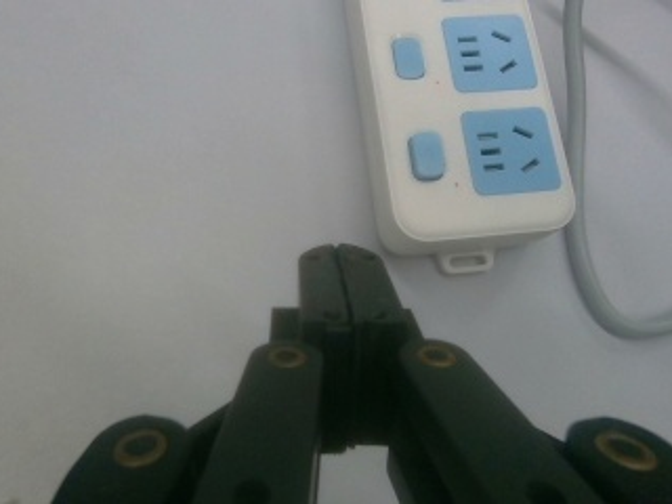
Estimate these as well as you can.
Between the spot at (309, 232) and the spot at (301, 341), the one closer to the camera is the spot at (301, 341).
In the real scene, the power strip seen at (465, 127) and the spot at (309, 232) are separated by 73 mm, point to point.
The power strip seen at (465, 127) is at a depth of 178 mm.
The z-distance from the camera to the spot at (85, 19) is 200 mm.
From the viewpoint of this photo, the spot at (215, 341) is 177 mm away.
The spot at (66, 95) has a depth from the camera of 191 mm.
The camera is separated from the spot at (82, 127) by 189 mm.
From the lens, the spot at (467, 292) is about 194 mm away.
